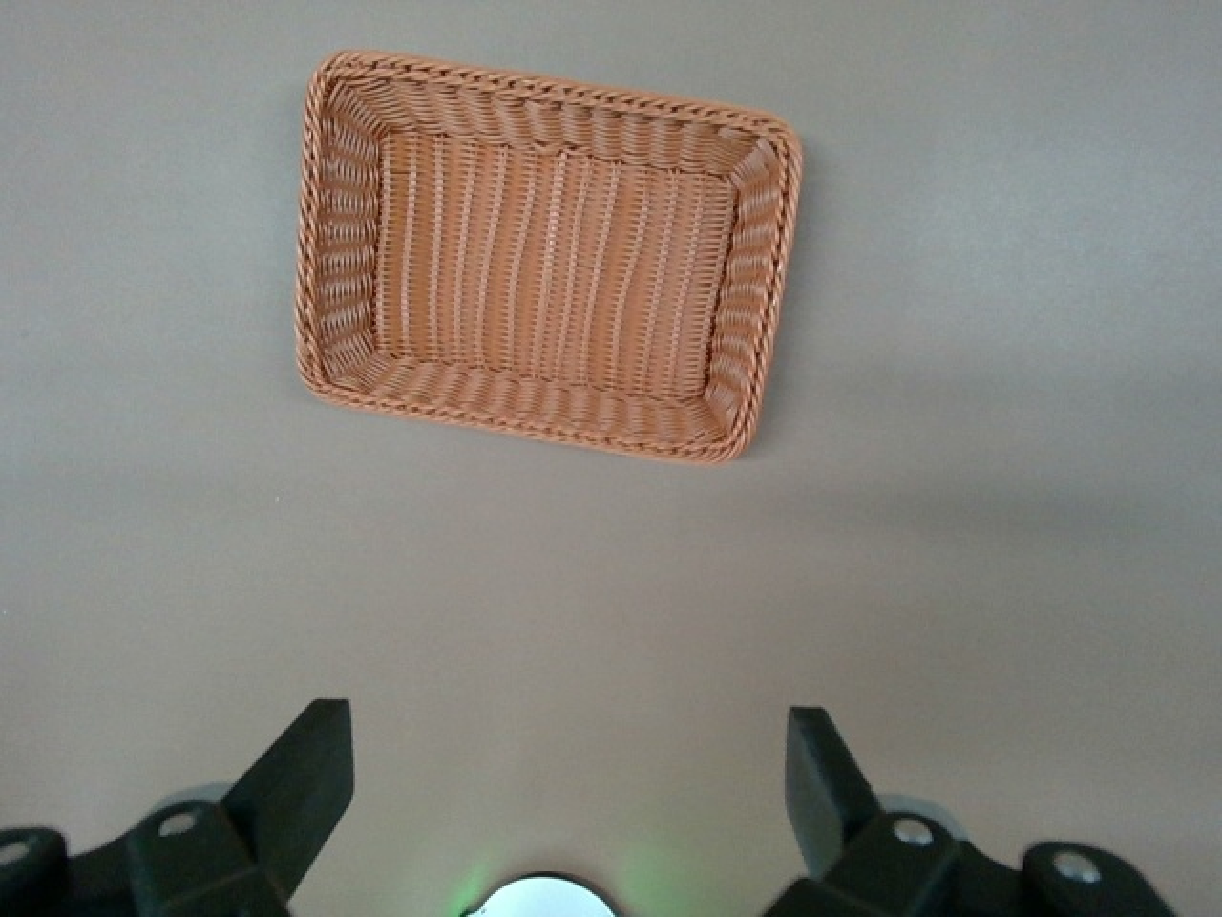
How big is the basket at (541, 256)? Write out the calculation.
Real size ≈ 34.4 cm
Opposite edges: (302, 220), (780, 295)
Size in the image = √((780 - 302)² + (295 - 220)²) = 484 px
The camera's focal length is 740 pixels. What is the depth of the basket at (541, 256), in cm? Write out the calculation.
Distance = focal length × real size / size in the image = 740 × 34.4 / 484 = 52.6 cm
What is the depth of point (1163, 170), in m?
0.544
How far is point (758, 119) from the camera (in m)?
0.496
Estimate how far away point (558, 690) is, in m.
0.666
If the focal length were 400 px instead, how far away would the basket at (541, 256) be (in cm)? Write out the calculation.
Distance = focal length × real size / size in the image = 400 × 34.4 / 484 = 28.4 cm
